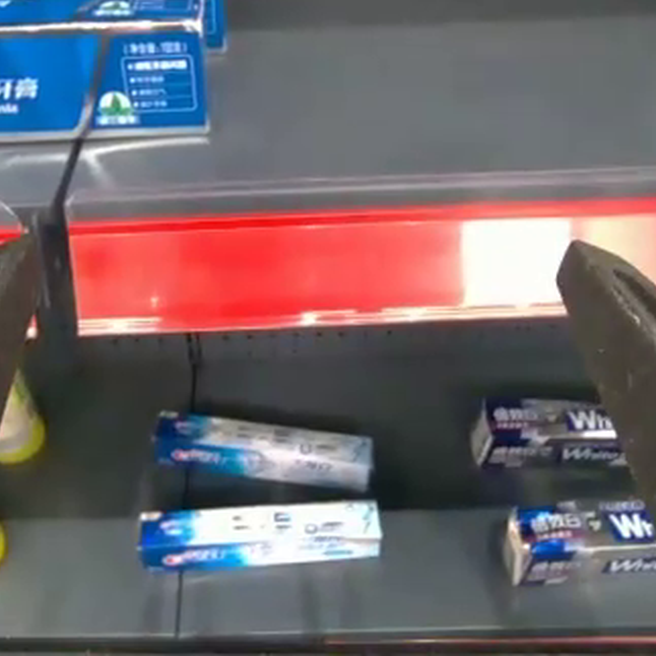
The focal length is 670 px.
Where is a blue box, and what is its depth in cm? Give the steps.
Pixel: (236, 537)
Edge pixels: (138, 543), (380, 529)
Apparent size = √((380 - 138)² + (543 - 529)²) = 242 px
Real size ≈ 20.1 cm
Depth = focal length · real size / apparent size = 670 · 20.1 / 242 = 55.6 cm
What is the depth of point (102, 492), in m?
0.621
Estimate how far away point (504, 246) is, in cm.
23.0
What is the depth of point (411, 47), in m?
0.320
